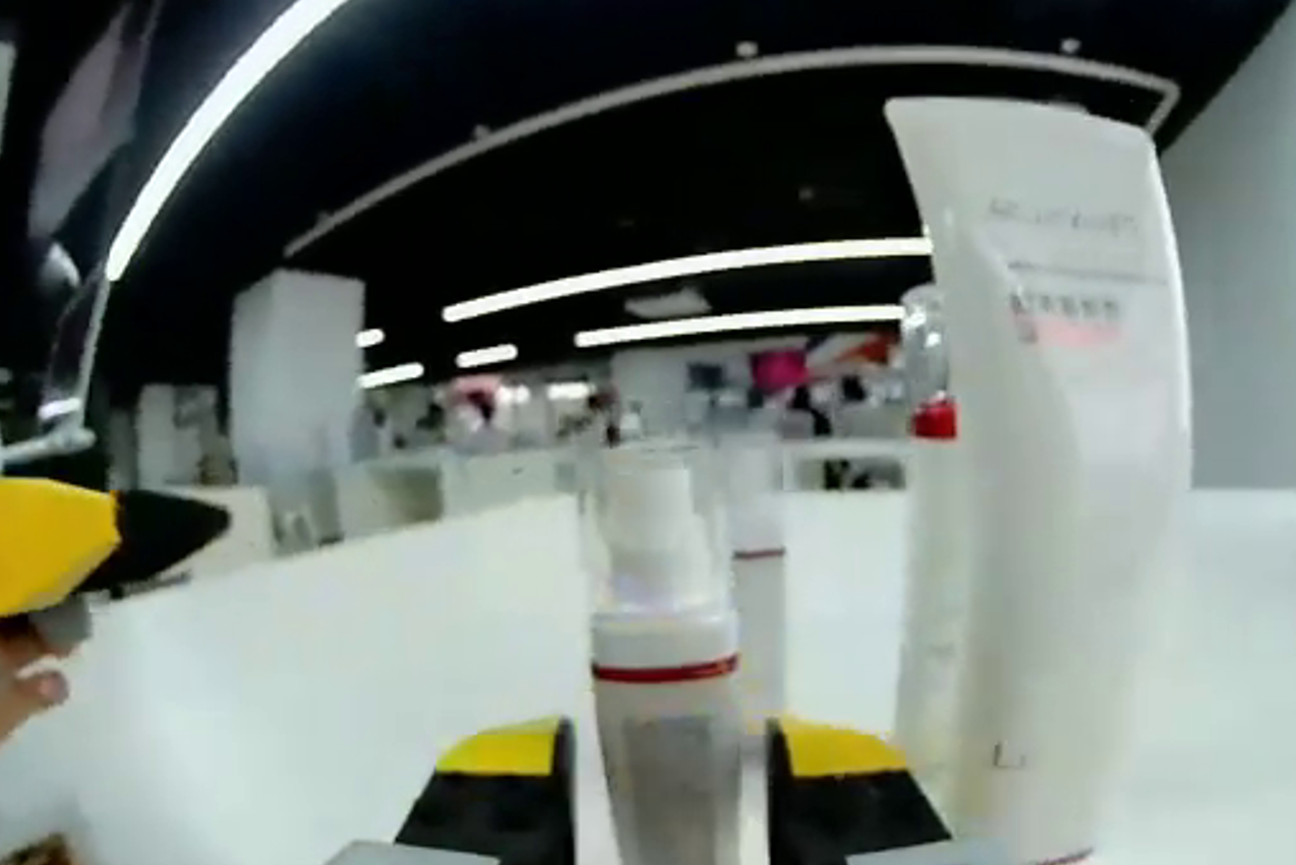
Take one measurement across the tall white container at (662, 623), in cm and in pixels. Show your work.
Real size ~ 2.5 cm
Edges: (595, 693), (736, 686)
Size in pixels = sqrt((736 - 595)**2 + (693 - 686)**2) = 141 px
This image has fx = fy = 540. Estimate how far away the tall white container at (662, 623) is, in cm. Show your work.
Depth = focal length * real size / size in pixels = 540 * 2.5 / 141 = 9.6 cm
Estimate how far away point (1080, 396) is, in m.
0.068
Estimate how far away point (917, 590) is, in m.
0.159
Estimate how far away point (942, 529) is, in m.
0.150
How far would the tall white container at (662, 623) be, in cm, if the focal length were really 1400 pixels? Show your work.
Depth = focal length * real size / size in pixels = 1400 * 2.5 / 141 = 24.8 cm
